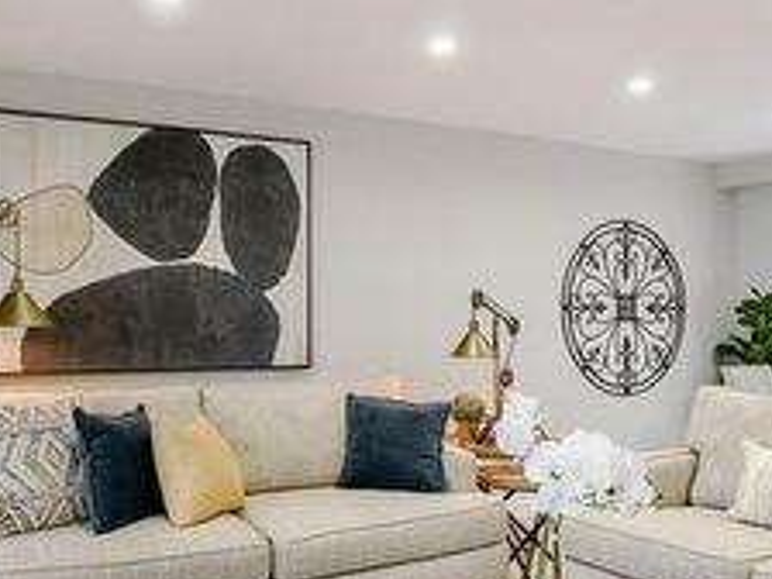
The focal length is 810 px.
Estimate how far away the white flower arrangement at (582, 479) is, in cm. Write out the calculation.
Opposite edges: (525, 477), (647, 468)
True span ≈ 24.7 cm
Apparent span = sqrt((647 - 525)^2 + (477 - 468)^2) = 122 px
Depth = focal length * true span / apparent span = 810 * 24.7 / 122 = 164.0 cm
